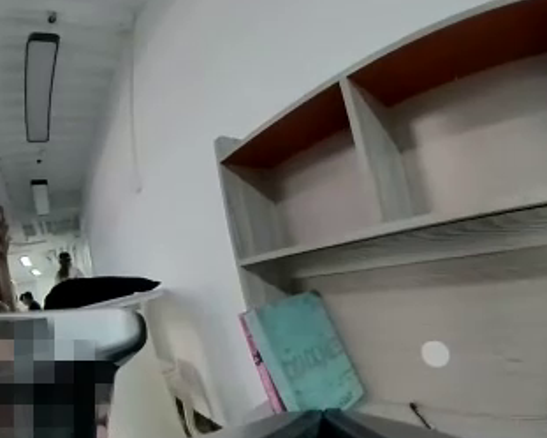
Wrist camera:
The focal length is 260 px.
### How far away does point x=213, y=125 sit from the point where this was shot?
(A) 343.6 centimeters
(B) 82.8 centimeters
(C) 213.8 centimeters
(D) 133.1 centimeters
B

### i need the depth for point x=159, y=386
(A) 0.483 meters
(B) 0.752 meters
B

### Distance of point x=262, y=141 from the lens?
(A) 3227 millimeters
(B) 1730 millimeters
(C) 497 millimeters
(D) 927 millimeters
C

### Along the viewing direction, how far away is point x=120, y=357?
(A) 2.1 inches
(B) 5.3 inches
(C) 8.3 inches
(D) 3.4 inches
B

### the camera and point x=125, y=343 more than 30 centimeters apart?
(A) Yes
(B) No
B

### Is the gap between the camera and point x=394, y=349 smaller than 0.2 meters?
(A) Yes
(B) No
B

